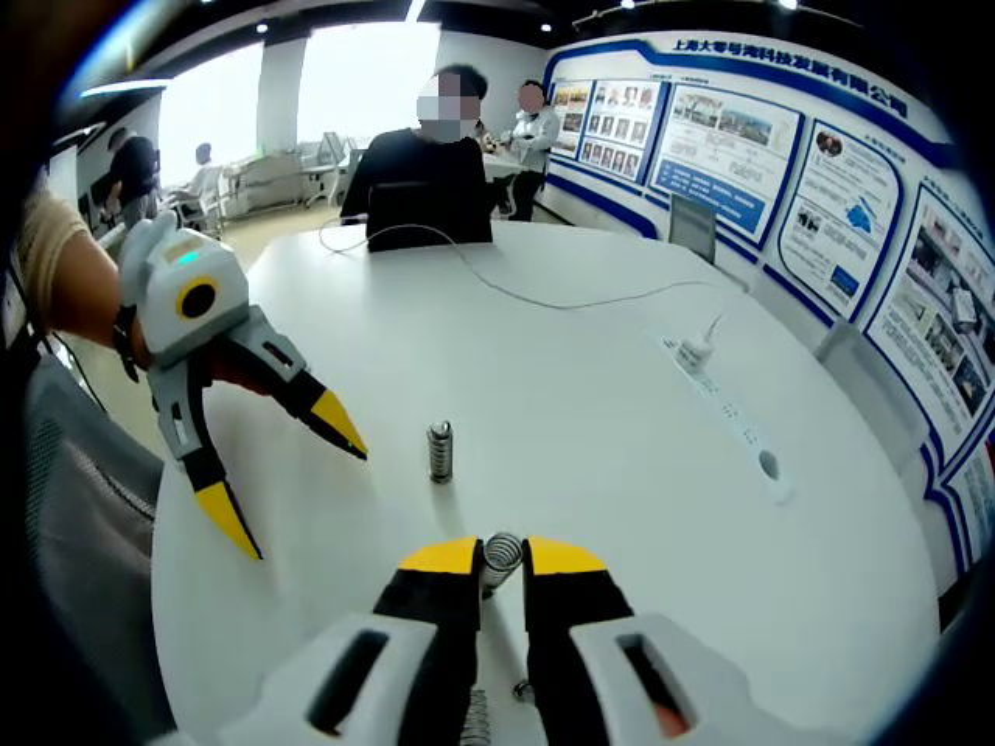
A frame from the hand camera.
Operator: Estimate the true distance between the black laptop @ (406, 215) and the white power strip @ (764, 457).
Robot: Roughly 61.2 centimeters.
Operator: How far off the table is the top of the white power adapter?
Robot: Roughly 4.4 centimeters.
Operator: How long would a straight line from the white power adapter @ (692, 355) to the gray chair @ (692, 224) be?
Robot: Roughly 169.4 centimeters.
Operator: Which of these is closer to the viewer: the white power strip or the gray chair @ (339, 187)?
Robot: The white power strip.
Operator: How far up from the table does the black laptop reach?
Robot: Roughly 10.5 centimeters.
